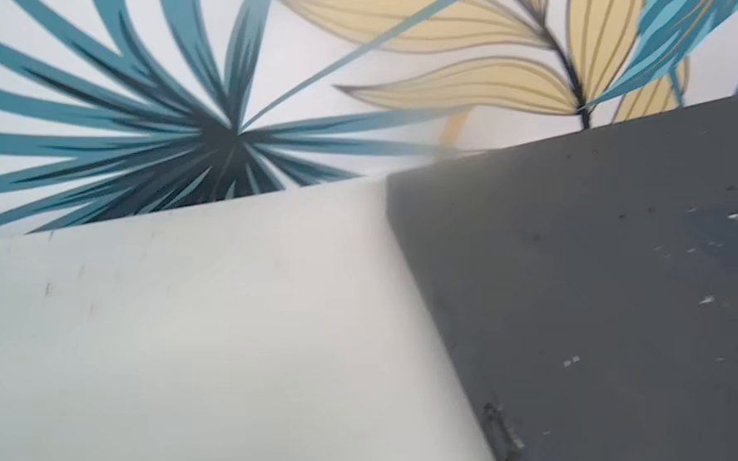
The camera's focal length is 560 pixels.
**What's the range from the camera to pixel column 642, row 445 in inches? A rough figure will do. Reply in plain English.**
I'd estimate 12 inches.

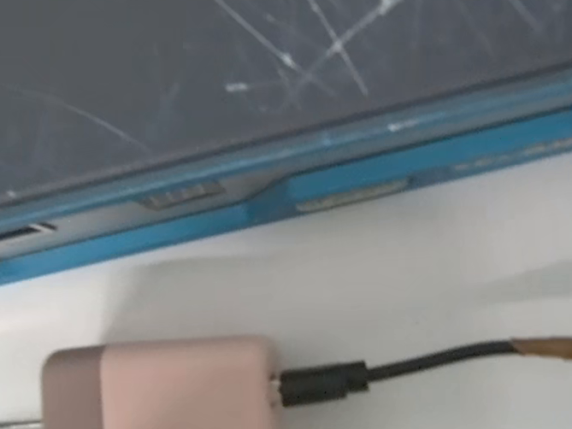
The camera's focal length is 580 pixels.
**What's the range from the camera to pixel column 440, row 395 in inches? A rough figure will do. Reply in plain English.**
I'd estimate 5 inches.

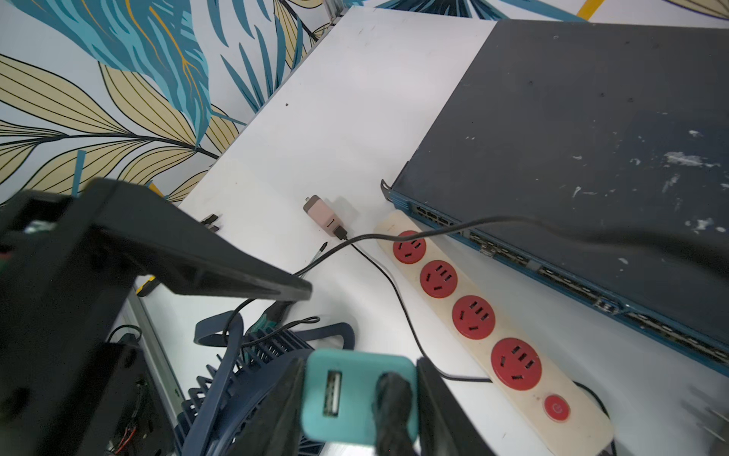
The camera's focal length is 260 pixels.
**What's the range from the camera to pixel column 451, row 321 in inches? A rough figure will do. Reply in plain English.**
I'd estimate 10 inches.

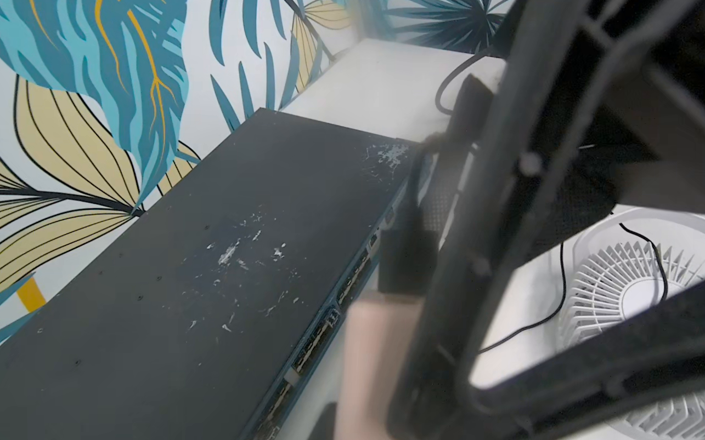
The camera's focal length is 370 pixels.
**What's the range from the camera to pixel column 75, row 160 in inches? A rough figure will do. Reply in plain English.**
I'd estimate 19 inches.

